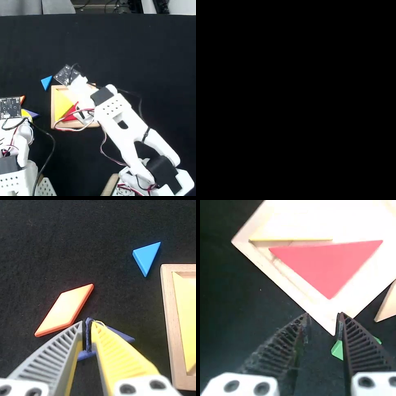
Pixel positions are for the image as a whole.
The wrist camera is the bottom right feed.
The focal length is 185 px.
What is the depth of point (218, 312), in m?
0.173
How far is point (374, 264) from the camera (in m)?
0.166
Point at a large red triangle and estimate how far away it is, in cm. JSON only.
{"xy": [326, 265], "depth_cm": 16.4}
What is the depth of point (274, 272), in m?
0.164
